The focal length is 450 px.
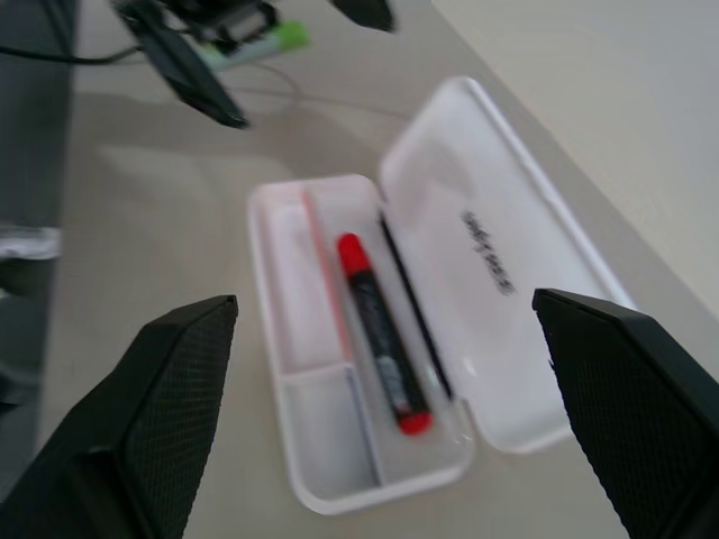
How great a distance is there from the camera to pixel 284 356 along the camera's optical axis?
24.5cm

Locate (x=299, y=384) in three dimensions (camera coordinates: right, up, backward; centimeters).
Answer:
(-2.7, -6.0, -23.2)

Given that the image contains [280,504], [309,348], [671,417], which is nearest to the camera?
[671,417]

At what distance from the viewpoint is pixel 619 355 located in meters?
0.072

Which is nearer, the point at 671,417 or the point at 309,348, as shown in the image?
the point at 671,417

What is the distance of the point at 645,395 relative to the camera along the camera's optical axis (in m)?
0.066

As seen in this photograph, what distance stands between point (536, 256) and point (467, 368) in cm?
6.6

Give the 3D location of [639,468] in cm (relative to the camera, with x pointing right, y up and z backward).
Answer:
(4.4, -3.0, -6.6)

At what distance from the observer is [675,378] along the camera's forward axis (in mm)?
62

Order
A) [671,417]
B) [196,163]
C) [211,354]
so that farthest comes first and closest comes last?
[196,163] → [211,354] → [671,417]

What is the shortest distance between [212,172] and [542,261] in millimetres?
231

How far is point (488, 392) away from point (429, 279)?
0.072 meters

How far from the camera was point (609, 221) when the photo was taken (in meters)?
0.328

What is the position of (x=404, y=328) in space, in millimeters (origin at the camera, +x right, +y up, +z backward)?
(31, -34, -255)

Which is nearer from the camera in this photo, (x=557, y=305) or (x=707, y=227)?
(x=557, y=305)

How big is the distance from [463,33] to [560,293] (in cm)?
46.7

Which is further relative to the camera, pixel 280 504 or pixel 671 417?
pixel 280 504

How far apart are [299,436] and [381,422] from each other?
0.042m

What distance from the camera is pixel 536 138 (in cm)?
38.0

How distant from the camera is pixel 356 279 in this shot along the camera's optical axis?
255 millimetres

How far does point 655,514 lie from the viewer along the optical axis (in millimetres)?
63

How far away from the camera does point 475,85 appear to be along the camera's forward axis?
0.243 metres

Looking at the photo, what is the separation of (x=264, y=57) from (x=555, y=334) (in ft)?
1.311
